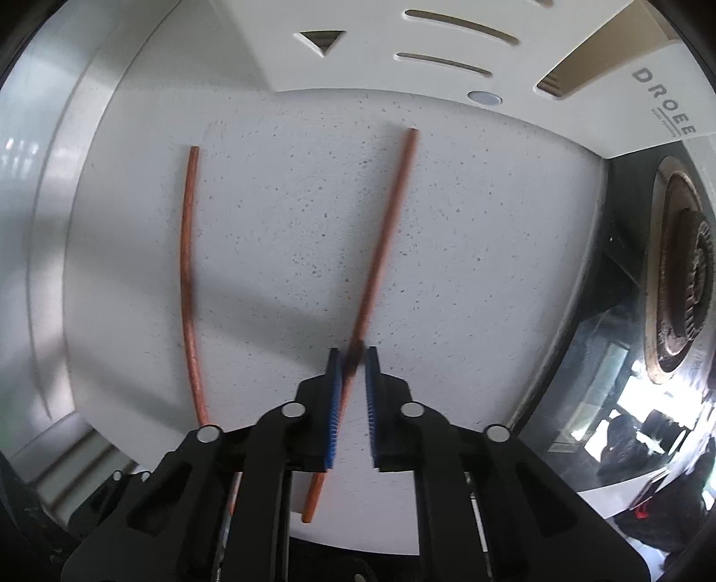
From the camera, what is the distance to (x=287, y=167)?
0.103 metres

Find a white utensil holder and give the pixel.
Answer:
(447, 45)

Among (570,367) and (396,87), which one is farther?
(570,367)

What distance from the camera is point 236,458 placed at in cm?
6.4

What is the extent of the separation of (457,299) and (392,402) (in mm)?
53

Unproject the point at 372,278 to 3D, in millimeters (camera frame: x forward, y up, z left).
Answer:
(111, 7, -6)

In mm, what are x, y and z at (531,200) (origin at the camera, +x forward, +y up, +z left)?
(106, 45, -81)

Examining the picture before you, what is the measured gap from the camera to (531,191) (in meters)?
0.105

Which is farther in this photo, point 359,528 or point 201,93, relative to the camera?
point 359,528

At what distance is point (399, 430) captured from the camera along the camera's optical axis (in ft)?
0.242

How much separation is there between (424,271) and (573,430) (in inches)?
6.17

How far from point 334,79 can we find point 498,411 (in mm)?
173

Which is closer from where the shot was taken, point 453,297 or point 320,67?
point 320,67

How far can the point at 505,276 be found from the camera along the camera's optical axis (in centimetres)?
11.2

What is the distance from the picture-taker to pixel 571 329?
4.59 inches

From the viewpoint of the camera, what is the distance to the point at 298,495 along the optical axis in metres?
0.136

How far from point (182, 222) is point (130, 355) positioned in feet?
0.278

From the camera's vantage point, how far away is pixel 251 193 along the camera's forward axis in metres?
0.105

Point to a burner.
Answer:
[680,291]
